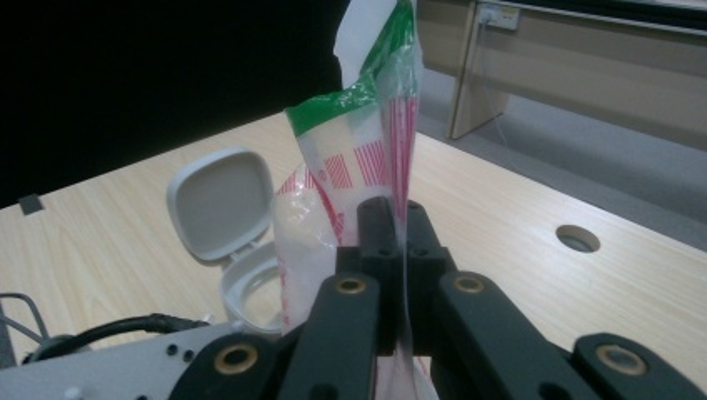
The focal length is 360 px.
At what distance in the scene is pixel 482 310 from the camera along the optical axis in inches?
2.45

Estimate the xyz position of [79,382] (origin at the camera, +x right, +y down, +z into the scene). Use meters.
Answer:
(-0.101, 0.068, 0.133)

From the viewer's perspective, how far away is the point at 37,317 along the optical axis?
1.119ft

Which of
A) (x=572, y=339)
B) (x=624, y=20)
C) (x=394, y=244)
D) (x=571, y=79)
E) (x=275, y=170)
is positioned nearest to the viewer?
(x=394, y=244)

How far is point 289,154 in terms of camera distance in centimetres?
58.7

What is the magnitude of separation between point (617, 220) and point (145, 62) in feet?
2.576

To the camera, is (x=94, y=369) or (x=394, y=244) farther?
(x=94, y=369)

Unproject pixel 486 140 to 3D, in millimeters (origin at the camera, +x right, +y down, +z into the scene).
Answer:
(734, -326, 1996)

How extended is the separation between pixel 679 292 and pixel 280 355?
484 mm

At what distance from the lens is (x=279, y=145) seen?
1.988 feet

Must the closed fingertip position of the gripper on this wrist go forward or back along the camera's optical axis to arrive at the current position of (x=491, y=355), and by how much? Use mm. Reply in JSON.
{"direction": "back", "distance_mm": 60}

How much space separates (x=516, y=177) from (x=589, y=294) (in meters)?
0.215

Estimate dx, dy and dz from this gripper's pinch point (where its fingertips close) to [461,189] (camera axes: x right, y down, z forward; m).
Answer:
(0.146, -0.022, 0.406)

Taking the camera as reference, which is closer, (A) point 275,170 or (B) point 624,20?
(A) point 275,170

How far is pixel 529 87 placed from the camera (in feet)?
5.293

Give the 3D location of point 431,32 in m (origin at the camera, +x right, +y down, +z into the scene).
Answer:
(0.387, -0.829, 1.788)

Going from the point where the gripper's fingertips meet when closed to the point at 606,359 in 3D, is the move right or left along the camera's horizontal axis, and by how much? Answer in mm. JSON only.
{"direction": "right", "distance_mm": 30}

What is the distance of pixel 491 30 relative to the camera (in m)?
1.603

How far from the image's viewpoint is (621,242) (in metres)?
0.439

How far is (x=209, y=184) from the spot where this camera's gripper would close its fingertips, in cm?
16.1

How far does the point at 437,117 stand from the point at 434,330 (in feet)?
7.336

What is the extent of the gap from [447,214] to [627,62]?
1357 millimetres

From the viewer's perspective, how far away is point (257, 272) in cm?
27.8

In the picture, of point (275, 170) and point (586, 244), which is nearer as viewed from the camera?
point (586, 244)

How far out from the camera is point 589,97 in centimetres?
147.5

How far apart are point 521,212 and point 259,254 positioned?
1.181 ft

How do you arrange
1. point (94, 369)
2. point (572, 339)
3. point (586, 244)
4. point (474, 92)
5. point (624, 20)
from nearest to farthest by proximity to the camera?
1. point (94, 369)
2. point (572, 339)
3. point (586, 244)
4. point (624, 20)
5. point (474, 92)
